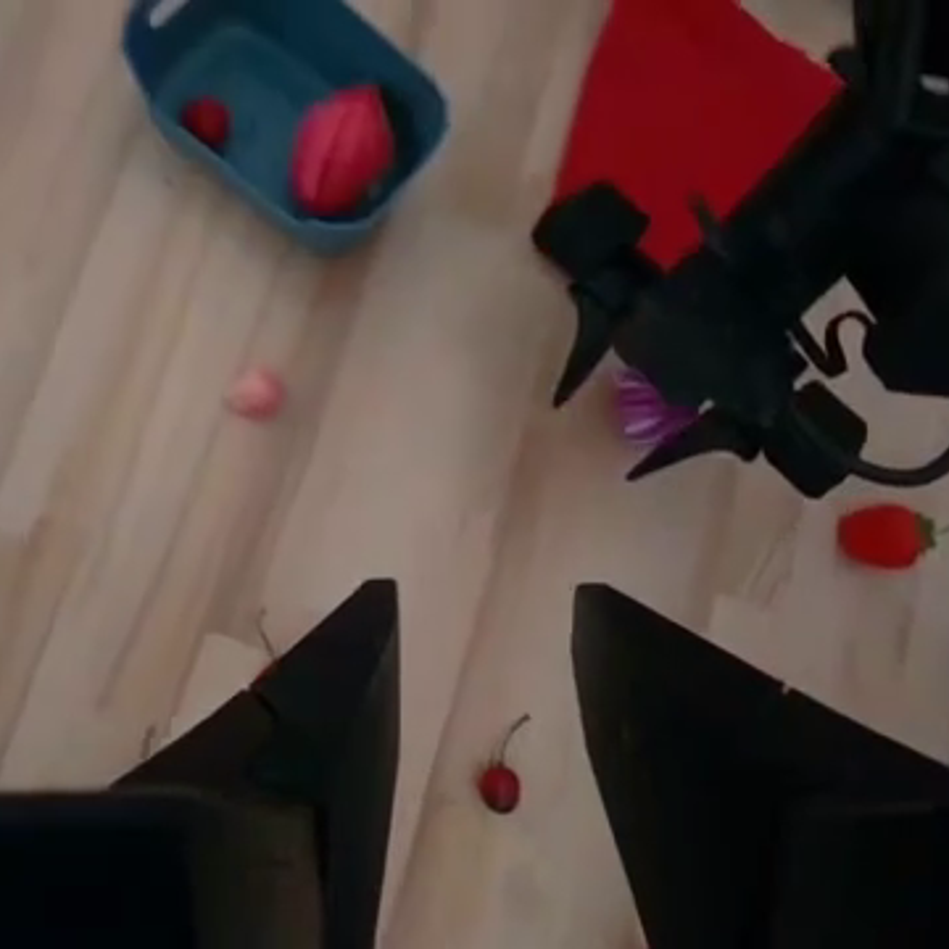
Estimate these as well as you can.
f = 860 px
Operator: the pink-red oval toy fruit at [341, 146], width
1: 11.5 cm
2: 7.8 cm
3: 5.3 cm
4: 16.9 cm
Robot: 3
Operator: The pink-red oval toy fruit at [341, 146] is how far from the cherry at [499, 781]?
1: 34.0 cm
2: 67.6 cm
3: 17.1 cm
Robot: 1
